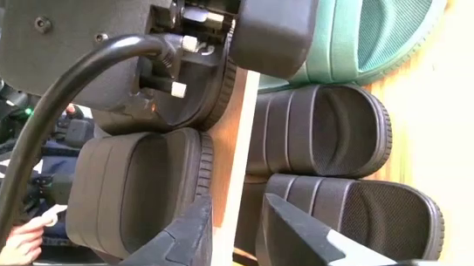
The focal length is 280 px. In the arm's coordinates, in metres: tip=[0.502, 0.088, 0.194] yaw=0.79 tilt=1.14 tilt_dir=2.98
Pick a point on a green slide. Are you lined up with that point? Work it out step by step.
Green slide: pixel (366, 35)
Spot straight below the gripper: (415, 250)
Gap right in the image ≈ 0.021 m (measured parallel to the ground, though from here the point appears left of the landing spot)
Gap up in the image ≈ 0.192 m
Image right, in the arm's axes = (cos(yaw), sin(yaw)) = (cos(0.79), sin(0.79)) = (0.704, 0.710)
Image up, in the arm's axes = (-sin(yaw), cos(yaw)) = (-0.710, 0.704)
Move = gap right · image right + gap up · image up = 0.021 · (0.704, 0.710) + 0.192 · (-0.710, 0.704) = (-0.122, 0.150) m
New position = tip + move = (0.502, 0.088) + (-0.122, 0.150) = (0.380, 0.238) m
Distance to move = √((-0.122)² + 0.150²) = 0.193 m
Lined up (within 0.02 m)? 0.193 ≥ 0.02, so no
